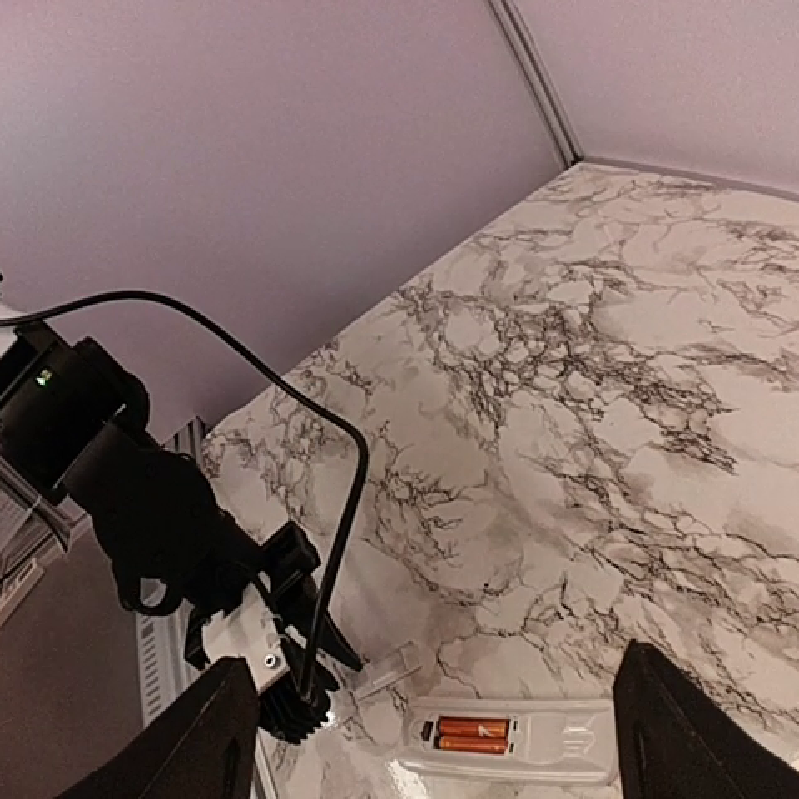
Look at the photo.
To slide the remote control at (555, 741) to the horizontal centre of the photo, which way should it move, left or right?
left
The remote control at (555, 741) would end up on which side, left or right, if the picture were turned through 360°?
right
